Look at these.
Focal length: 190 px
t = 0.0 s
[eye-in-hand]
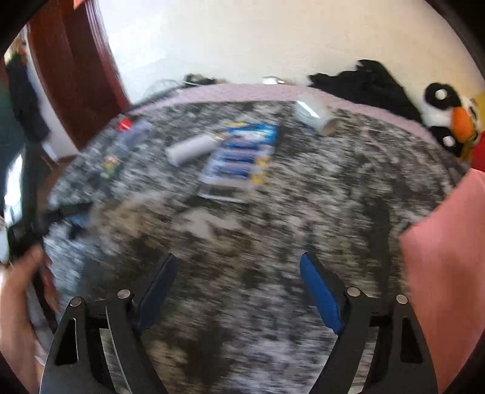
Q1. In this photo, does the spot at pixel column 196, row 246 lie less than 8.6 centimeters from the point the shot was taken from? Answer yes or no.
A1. no

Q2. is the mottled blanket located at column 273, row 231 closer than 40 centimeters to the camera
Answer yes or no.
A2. yes

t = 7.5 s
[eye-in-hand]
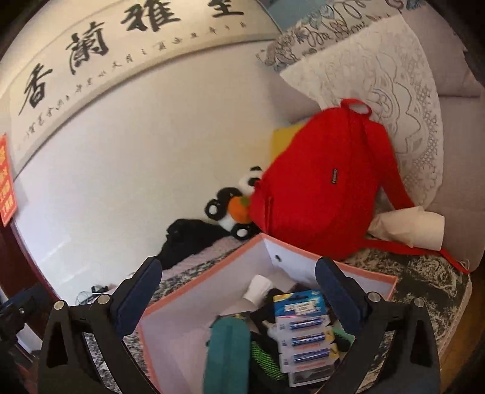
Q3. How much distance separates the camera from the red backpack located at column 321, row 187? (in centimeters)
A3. Looks like 44.4 centimeters.

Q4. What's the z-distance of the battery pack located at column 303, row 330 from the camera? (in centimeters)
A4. 21.8 centimeters, roughly.

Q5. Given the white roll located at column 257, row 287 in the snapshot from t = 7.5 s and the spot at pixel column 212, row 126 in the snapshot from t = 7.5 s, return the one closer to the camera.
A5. Should be the white roll located at column 257, row 287 in the snapshot from t = 7.5 s.

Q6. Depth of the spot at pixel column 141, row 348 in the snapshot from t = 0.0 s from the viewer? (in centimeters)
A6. The camera is 4.0 centimeters from the spot at pixel column 141, row 348 in the snapshot from t = 0.0 s.

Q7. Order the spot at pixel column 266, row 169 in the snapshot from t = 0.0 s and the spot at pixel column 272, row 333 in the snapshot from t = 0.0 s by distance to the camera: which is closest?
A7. The spot at pixel column 272, row 333 in the snapshot from t = 0.0 s, it seems.

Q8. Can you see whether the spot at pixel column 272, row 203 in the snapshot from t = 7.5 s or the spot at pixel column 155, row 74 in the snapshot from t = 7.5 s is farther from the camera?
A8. Probably the spot at pixel column 155, row 74 in the snapshot from t = 7.5 s.

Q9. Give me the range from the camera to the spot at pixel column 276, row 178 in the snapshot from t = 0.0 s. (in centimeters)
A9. It's 23.6 centimeters away.

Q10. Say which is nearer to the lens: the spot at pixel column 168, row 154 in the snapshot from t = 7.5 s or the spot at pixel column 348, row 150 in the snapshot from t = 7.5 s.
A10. The spot at pixel column 348, row 150 in the snapshot from t = 7.5 s, I think.

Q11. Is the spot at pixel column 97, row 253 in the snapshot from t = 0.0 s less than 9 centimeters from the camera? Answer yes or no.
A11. no

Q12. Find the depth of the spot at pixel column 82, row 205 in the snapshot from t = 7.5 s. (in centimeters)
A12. 65.8 centimeters from the camera.

